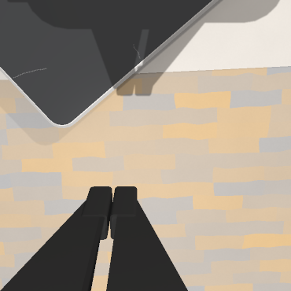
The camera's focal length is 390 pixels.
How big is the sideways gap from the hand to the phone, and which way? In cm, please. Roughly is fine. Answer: left: 1
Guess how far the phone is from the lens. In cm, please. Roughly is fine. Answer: 19
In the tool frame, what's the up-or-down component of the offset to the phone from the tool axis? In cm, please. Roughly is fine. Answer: up: 6
